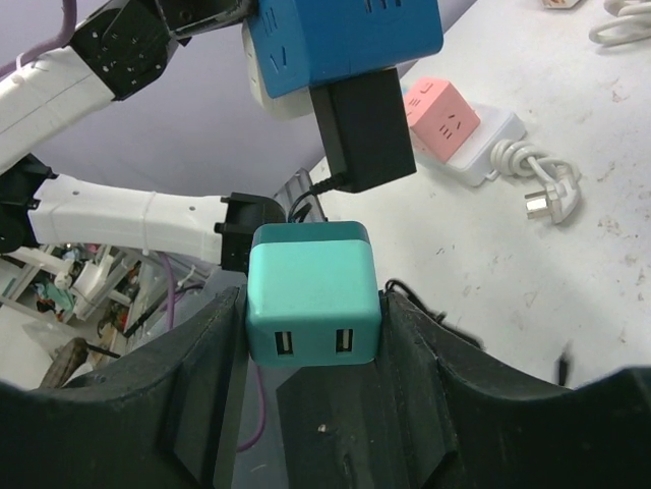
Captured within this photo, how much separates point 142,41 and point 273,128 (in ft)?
1.41

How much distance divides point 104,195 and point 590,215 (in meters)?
0.46

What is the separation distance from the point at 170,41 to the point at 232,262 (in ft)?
0.78

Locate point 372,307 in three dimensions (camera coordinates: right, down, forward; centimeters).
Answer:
(1.4, 1.8, 12.8)

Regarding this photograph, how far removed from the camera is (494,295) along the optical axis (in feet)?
1.23

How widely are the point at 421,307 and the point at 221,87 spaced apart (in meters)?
0.48

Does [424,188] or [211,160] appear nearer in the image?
[424,188]

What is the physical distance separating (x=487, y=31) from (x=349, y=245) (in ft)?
1.90

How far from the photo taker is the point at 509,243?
39.2 cm

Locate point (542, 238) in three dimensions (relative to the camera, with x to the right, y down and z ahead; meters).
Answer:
(0.183, -0.005, 0.371)

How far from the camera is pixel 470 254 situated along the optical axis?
0.42m

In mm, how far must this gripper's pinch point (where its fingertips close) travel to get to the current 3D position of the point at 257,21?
119

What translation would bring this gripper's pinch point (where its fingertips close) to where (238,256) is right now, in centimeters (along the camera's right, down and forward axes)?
(-9.1, -0.5, 33.3)

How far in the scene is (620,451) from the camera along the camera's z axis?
0.116 feet

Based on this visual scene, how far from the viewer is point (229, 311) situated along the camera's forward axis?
0.12m

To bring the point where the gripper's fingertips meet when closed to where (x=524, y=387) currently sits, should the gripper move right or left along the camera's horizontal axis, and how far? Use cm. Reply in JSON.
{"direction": "right", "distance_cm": 3.4}

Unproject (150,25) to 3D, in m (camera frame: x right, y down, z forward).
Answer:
(-0.124, -0.155, 0.309)

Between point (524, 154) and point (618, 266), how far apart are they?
13.0 cm

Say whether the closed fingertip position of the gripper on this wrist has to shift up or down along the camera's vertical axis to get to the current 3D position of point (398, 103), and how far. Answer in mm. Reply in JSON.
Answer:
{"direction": "up", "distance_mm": 79}

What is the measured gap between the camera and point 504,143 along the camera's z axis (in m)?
0.42

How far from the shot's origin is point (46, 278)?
106.87 inches

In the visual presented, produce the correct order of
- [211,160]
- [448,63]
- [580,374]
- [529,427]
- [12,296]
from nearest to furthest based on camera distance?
[529,427]
[580,374]
[448,63]
[211,160]
[12,296]

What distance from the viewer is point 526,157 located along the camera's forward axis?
0.40m

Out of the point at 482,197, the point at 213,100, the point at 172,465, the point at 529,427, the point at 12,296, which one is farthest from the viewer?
the point at 12,296

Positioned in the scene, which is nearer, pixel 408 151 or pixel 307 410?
pixel 408 151

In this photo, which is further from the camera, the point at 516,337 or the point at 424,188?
the point at 424,188

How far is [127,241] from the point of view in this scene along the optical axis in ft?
1.56
